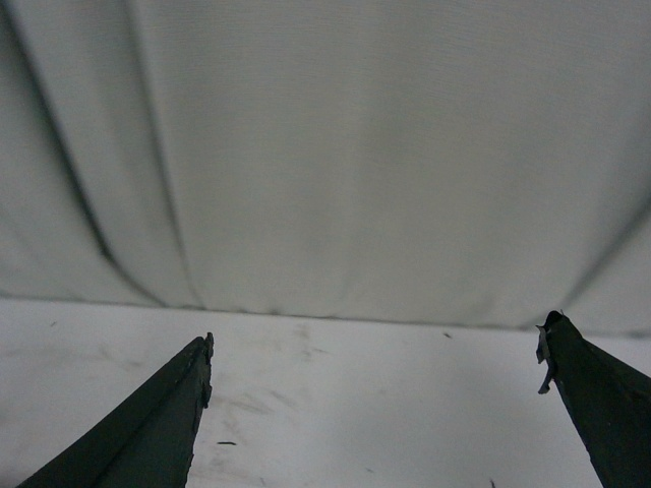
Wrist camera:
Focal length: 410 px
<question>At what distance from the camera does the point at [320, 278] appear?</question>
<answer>14.0 inches.</answer>
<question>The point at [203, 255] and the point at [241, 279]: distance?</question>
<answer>1.7 inches.</answer>
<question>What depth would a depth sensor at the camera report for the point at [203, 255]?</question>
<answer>13.2 inches.</answer>
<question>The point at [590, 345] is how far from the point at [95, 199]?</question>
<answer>12.2 inches.</answer>
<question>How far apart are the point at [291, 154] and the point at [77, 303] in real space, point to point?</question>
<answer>12.3 inches.</answer>
